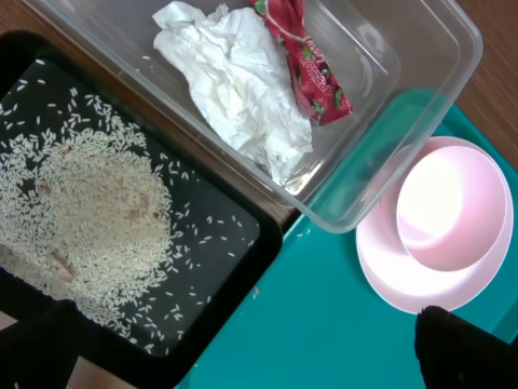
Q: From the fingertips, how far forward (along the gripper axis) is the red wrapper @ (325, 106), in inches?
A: The red wrapper @ (325, 106) is 8.7 inches ahead.
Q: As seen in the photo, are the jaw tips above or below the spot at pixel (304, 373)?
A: The jaw tips appear above the spot at pixel (304, 373) in the photo.
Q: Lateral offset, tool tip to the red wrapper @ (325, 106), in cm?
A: That's 6.1 centimeters to the right.
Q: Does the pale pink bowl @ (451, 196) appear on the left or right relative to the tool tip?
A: Right.
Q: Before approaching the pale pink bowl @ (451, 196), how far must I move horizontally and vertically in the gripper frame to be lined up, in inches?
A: It's 8.5 inches to the right and 3.7 inches down in the gripper's frame.
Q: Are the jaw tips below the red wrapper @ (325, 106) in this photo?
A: Yes.
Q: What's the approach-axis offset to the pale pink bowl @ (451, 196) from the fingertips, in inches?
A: The pale pink bowl @ (451, 196): 10.5 inches.
